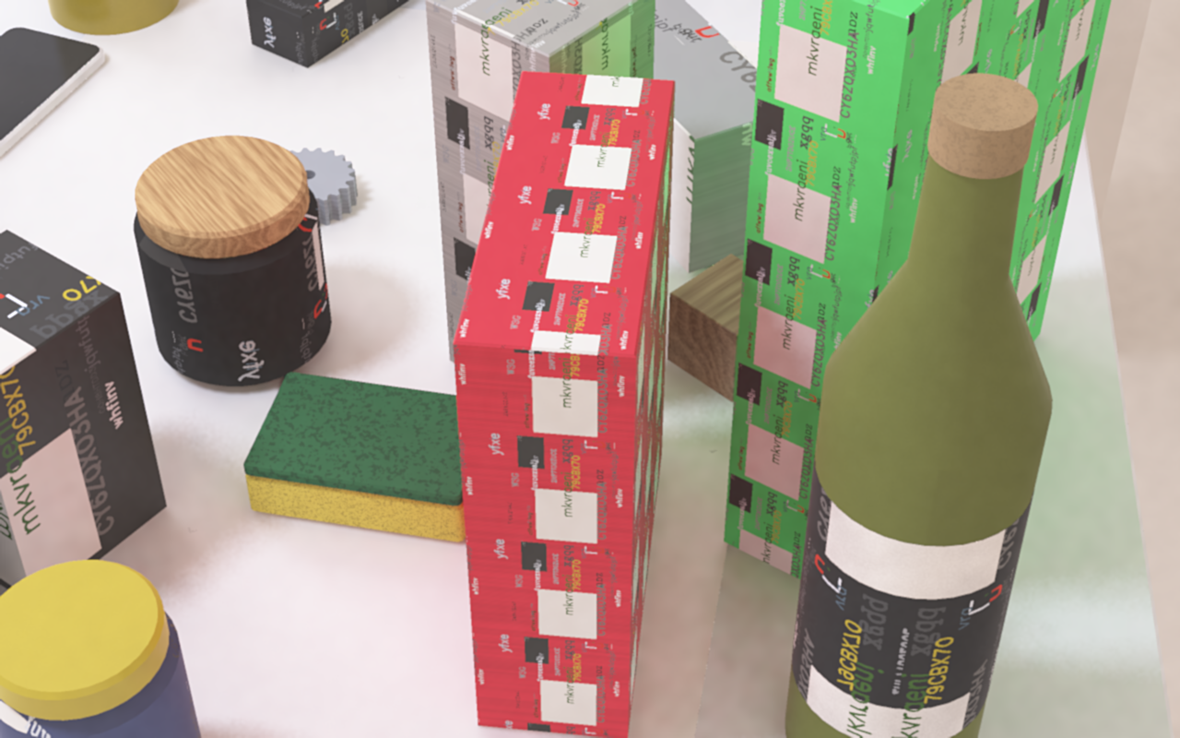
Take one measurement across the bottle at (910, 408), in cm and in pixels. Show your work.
Actual span ≈ 7.4 cm
Opposite edges: (822, 398), (1048, 424)
Span in pixels = √((1048 − 822)² + (424 − 398)²) = 227 px
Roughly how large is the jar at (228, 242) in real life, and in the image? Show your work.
Actual span ≈ 11.8 cm
Opposite edges: (215, 137), (246, 385)
Span in pixels = √((246 − 215)² + (385 − 137)²) = 250 px
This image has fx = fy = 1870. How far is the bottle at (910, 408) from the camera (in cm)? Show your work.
Depth = focal length × actual span ÷ span in pixels = 1870 × 7.4 ÷ 227 = 61.0 cm
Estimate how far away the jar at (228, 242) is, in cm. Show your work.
Depth = focal length × actual span ÷ span in pixels = 1870 × 11.8 ÷ 250 = 88.3 cm
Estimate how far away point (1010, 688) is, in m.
0.767
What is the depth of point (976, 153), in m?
0.545
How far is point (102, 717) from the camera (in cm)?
65.1
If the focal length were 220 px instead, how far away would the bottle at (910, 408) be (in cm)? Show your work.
Depth = focal length × actual span ÷ span in pixels = 220 × 7.4 ÷ 227 = 7.2 cm
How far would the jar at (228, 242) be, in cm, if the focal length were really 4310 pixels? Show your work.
Depth = focal length × actual span ÷ span in pixels = 4310 × 11.8 ÷ 250 = 203.4 cm
